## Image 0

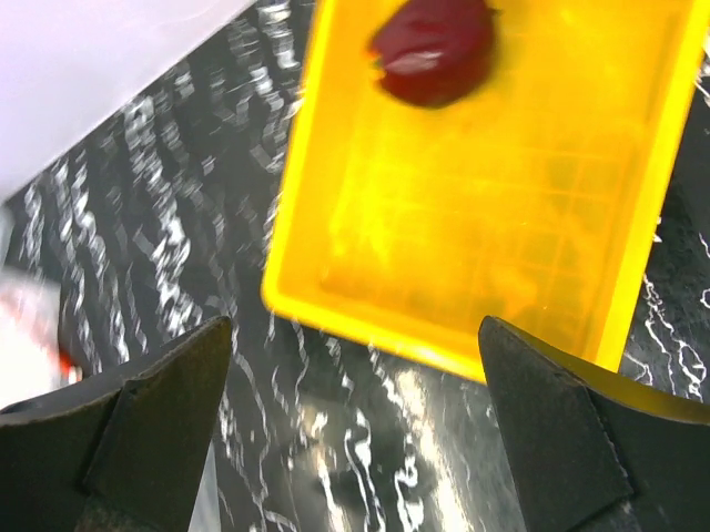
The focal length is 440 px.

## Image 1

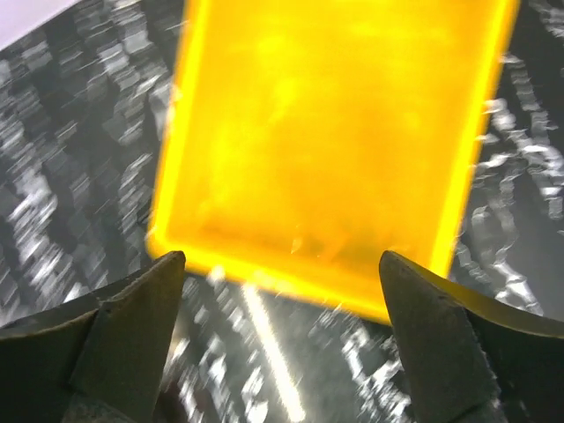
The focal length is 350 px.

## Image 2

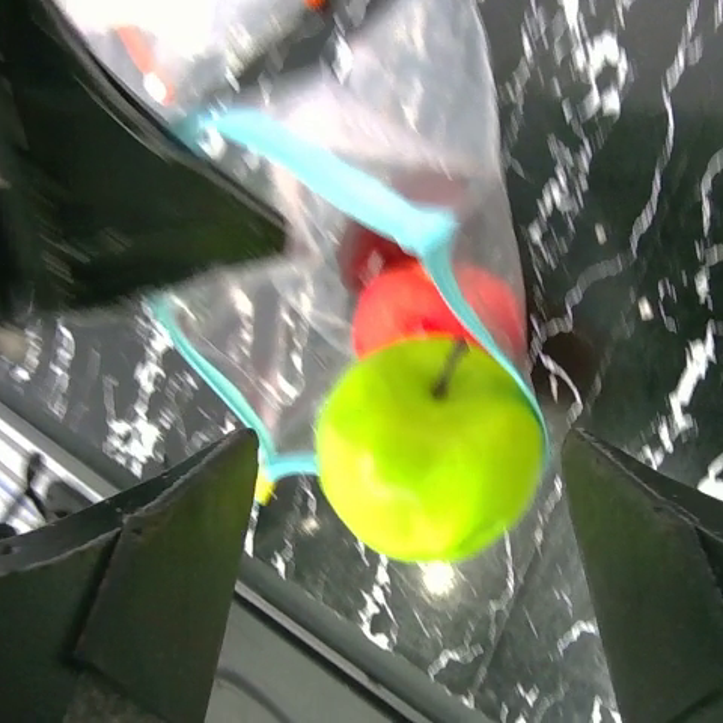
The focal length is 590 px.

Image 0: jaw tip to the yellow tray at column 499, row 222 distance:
211 mm
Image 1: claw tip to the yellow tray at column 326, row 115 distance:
217 mm
